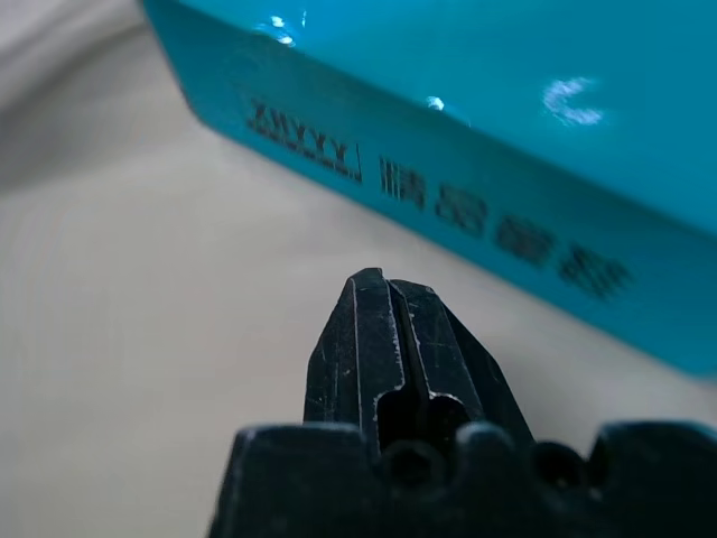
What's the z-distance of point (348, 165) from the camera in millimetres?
141 millimetres.
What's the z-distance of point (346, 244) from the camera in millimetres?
151 millimetres.
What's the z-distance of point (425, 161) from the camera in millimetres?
117 millimetres.
